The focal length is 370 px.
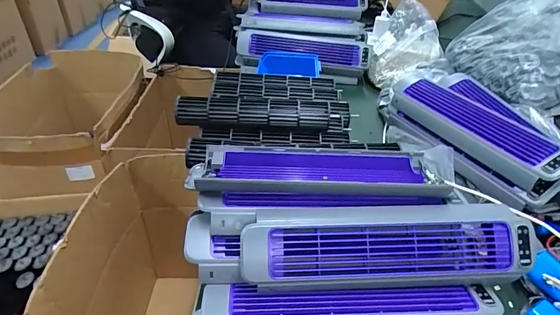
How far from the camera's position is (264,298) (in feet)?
1.212

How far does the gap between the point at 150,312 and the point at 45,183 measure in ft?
1.556

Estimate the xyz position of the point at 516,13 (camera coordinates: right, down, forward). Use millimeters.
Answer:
(442, -269, 683)

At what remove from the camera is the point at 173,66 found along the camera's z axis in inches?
46.00

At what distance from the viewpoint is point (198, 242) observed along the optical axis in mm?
387

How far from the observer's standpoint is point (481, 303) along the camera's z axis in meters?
0.372

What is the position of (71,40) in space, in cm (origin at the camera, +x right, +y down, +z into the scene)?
(-130.2, -73.1, 228.6)

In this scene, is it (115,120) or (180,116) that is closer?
(180,116)

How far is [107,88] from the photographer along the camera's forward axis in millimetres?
1298

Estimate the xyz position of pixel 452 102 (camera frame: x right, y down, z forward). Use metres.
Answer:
(0.276, -0.088, 0.584)

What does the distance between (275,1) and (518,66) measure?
56.9 centimetres

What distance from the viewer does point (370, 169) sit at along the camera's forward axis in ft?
1.450

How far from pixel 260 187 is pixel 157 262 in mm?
858

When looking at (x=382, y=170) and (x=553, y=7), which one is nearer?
(x=382, y=170)

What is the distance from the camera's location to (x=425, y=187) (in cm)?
38.9

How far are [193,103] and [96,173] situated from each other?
0.646 meters

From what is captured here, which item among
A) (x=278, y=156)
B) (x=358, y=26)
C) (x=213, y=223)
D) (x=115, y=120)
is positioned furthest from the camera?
(x=115, y=120)

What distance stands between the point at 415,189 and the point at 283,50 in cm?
50.9

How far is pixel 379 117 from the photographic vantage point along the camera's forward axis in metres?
0.750

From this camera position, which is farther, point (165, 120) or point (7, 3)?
point (7, 3)

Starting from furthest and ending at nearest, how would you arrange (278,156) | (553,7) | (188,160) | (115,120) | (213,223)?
(115,120) → (553,7) → (188,160) → (278,156) → (213,223)

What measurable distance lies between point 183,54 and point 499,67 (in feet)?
3.218

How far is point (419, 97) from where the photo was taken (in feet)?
2.045
